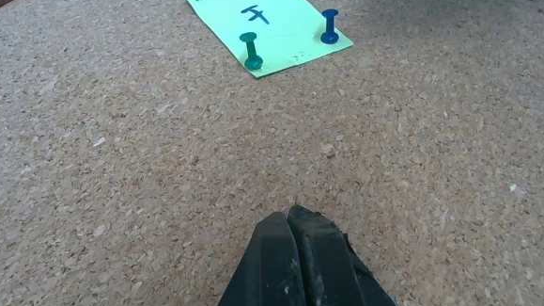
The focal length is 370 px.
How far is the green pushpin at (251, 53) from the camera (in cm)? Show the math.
True size ≈ 1.4 cm
Edges: (248, 32), (254, 69)
Size in the image = √((254 − 248)² + (69 − 32)²) = 37 px
Distance from the camera = focal length × true size ÷ size in the image = 370 × 1.4 ÷ 37 = 14.0 cm
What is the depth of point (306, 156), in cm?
12.3
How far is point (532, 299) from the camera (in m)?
0.09
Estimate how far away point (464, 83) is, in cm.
14.3
